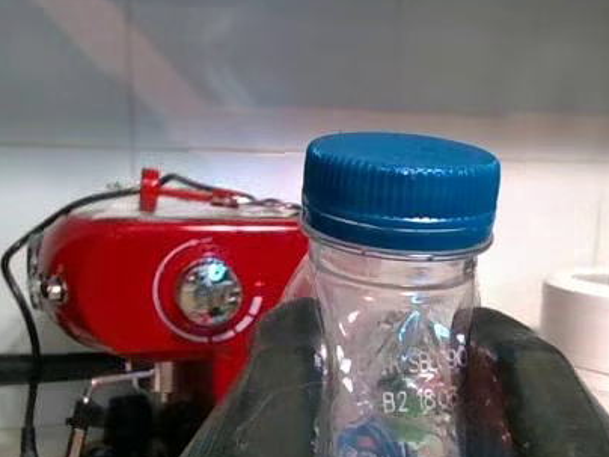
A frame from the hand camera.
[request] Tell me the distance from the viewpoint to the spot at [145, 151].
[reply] The spot at [145, 151] appears at a camera distance of 0.629 m.
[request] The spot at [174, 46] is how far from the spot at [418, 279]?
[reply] distance from the spot at [418, 279] to the spot at [174, 46] is roughly 0.591 m
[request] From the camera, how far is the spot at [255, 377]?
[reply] The spot at [255, 377] has a depth from the camera of 0.073 m.
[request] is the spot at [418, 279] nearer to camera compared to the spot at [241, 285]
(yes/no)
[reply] yes
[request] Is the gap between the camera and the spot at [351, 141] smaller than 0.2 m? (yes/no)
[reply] yes
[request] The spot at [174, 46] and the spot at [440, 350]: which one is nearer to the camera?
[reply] Measured from the camera, the closer of the spot at [174, 46] and the spot at [440, 350] is the spot at [440, 350].
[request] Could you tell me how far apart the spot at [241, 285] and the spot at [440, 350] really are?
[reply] The spot at [440, 350] lies at a distance from the spot at [241, 285] of about 0.343 m.
